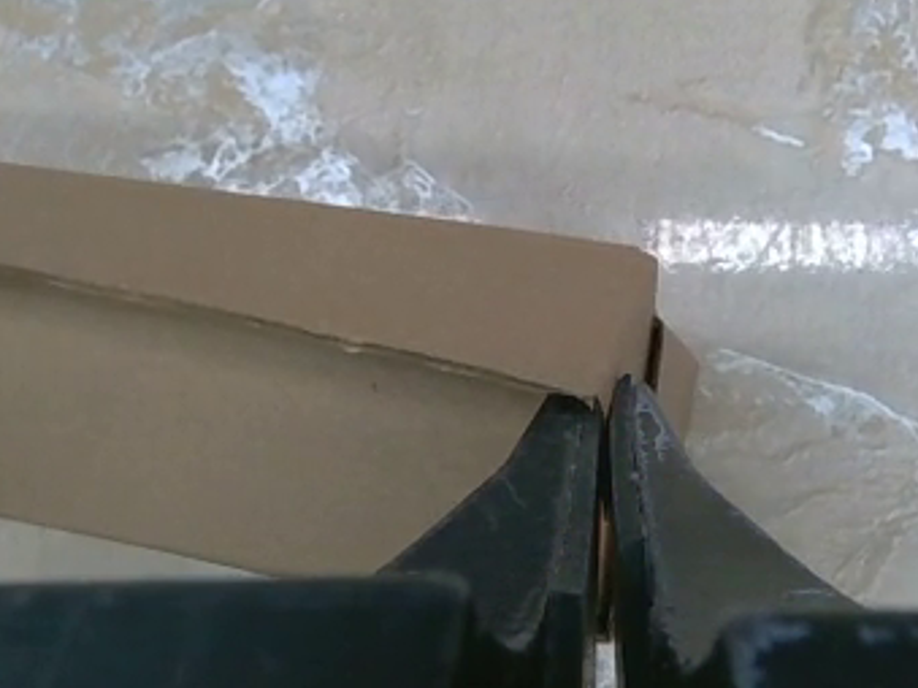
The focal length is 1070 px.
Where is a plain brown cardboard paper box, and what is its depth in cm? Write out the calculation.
Pixel: (247, 383)
Edge pixels: (173, 552), (219, 192)
Size in pixels = √((219 − 173)² + (552 − 192)²) = 363 px
Physical size ≈ 5.9 cm
Distance from the camera = focal length × physical size / size in pixels = 1070 × 5.9 / 363 = 17.4 cm
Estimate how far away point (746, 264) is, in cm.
25.8
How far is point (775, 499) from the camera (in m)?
0.252
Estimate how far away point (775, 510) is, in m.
0.251
